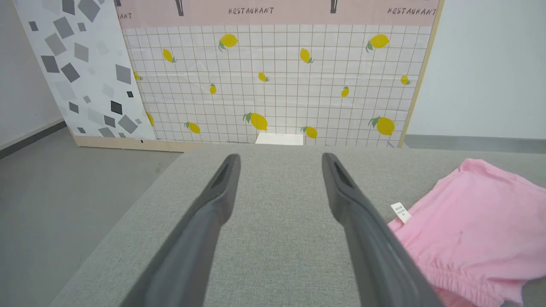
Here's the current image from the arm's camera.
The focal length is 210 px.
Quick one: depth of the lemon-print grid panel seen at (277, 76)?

approx. 35.6 in

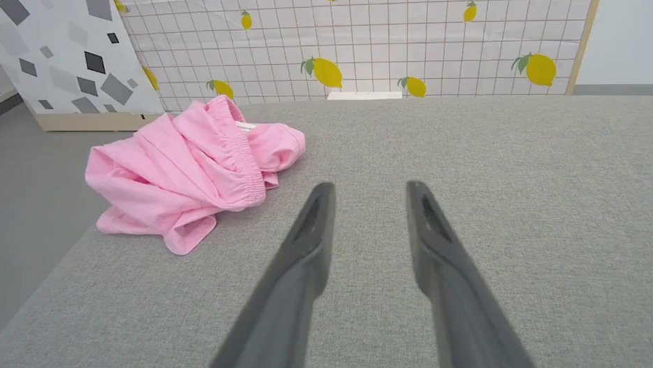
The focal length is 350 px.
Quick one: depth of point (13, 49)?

approx. 45.1 in

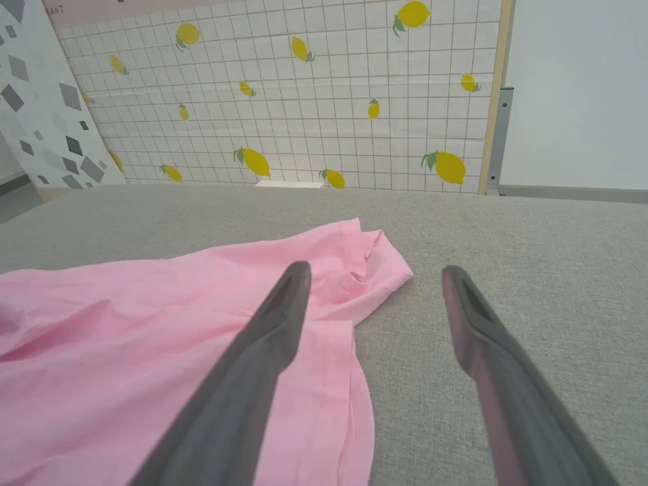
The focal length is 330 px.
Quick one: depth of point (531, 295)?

approx. 9.6 in

